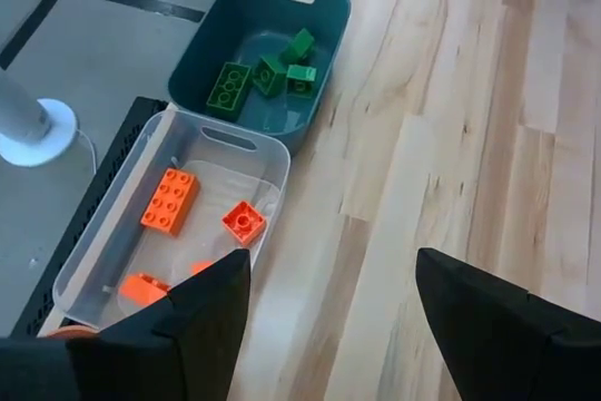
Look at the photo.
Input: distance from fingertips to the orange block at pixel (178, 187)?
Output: About 29.4 cm
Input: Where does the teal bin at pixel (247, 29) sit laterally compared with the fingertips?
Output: Left 7.8 cm
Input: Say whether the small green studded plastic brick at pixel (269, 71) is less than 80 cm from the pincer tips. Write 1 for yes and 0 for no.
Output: 1
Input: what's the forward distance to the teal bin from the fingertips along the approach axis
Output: About 41.2 cm
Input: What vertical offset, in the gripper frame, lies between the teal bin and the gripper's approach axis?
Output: Up 10.9 cm
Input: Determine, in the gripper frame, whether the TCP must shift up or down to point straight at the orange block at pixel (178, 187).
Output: Down
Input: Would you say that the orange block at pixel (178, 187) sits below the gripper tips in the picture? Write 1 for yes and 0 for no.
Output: 0
